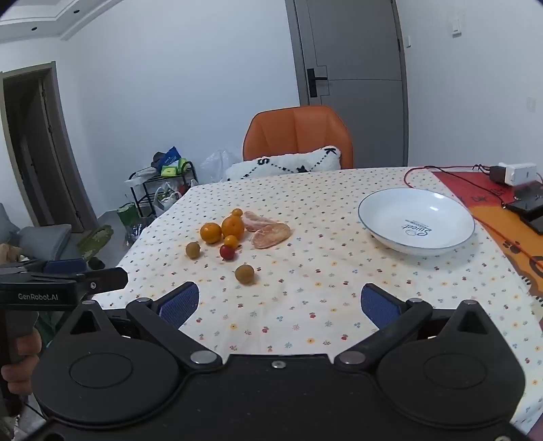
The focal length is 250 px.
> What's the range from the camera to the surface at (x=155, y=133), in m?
2.03 m.
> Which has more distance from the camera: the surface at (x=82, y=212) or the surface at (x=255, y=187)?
The surface at (x=82, y=212).
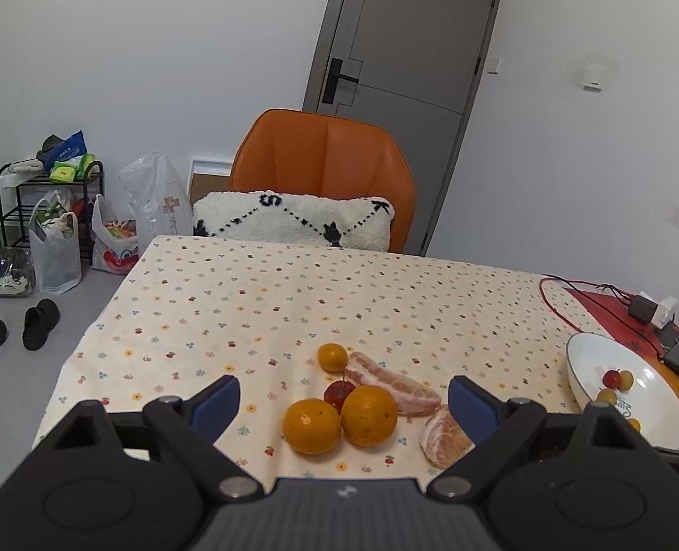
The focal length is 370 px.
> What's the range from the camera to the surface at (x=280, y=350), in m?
0.32 m.
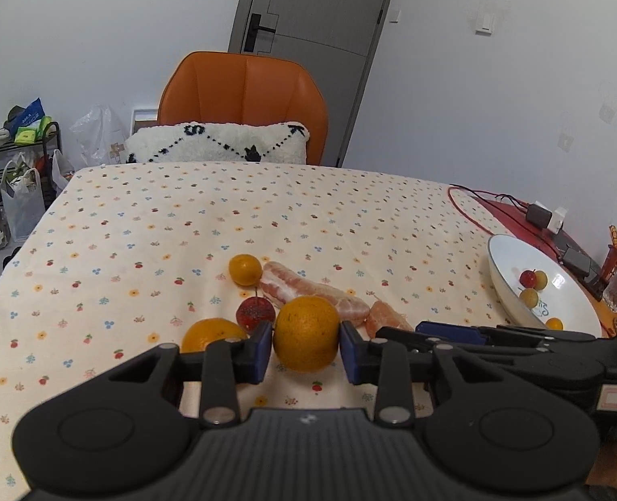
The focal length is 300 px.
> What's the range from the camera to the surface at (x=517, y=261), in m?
0.34 m.
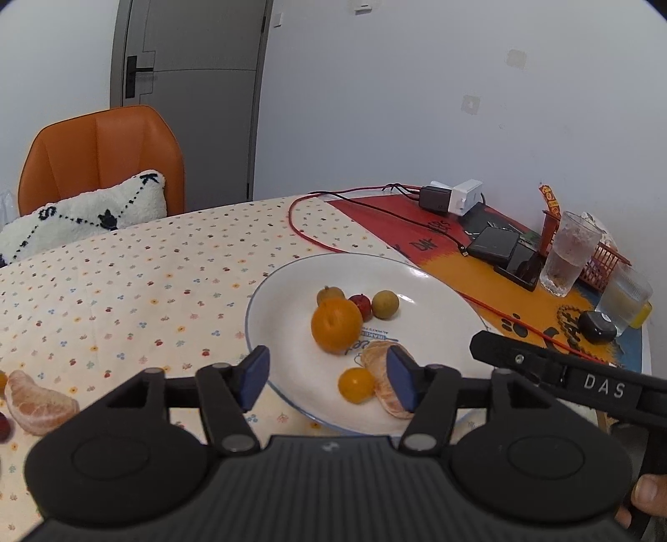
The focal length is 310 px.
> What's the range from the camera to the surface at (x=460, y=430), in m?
0.20 m.
